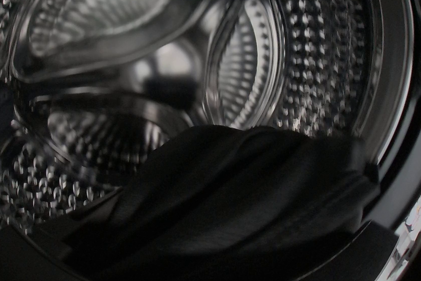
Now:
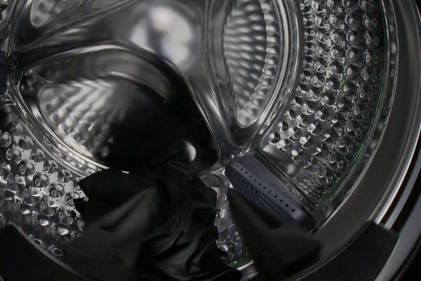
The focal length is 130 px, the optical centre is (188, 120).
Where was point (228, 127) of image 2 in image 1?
hidden
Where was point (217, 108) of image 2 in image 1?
hidden
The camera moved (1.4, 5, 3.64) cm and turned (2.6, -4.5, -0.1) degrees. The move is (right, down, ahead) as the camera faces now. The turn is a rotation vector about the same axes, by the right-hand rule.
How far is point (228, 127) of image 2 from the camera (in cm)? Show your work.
In image 1: hidden, so can't triangulate
Depth by eye ≈ 22.7 cm
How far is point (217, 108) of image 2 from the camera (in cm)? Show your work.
In image 1: hidden, so can't triangulate
Depth by eye ≈ 19.8 cm
